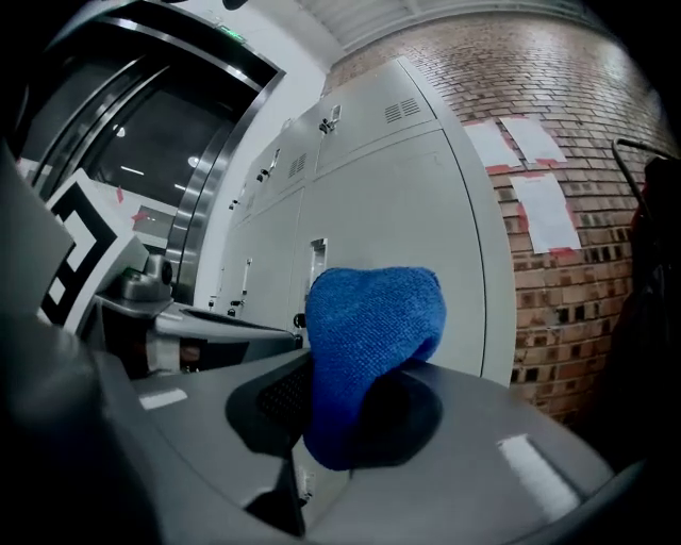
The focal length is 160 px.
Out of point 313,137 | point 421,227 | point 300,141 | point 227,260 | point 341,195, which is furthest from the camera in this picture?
point 227,260

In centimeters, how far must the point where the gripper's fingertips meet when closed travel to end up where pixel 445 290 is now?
12.4

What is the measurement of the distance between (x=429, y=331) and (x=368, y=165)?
0.864 ft

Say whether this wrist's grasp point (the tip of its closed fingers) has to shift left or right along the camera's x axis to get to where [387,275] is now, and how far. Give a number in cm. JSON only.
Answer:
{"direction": "right", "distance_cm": 3.4}

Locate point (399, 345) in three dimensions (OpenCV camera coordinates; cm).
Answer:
(2.7, 3.5, 6.7)

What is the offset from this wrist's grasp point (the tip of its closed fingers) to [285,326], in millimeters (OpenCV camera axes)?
(-95, 53, 176)

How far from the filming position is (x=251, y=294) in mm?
392

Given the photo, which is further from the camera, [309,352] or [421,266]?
[421,266]

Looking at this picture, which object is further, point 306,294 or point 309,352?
point 306,294

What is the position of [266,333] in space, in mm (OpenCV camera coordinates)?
(-53, 46, 105)

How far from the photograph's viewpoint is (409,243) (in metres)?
0.178

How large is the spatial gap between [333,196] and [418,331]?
0.863ft

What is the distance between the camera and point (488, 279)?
0.396ft

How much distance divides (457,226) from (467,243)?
22mm

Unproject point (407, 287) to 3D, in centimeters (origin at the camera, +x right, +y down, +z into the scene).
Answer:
(3.5, 1.0, 8.0)

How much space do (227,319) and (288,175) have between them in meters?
0.434

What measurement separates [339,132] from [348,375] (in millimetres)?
445

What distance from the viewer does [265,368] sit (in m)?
0.069

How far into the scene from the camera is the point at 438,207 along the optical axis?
0.162 metres

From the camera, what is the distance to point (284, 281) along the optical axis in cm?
30.9

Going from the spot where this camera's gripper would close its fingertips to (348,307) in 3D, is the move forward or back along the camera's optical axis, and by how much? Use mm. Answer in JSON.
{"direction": "back", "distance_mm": 23}

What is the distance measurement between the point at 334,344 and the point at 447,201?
189mm

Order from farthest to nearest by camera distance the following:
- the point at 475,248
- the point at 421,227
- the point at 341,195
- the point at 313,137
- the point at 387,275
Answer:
the point at 313,137, the point at 341,195, the point at 421,227, the point at 475,248, the point at 387,275

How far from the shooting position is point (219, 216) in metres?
0.668

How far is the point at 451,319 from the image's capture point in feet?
0.446

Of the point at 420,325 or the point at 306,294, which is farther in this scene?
the point at 306,294

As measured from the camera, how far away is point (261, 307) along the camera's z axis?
1.149 feet
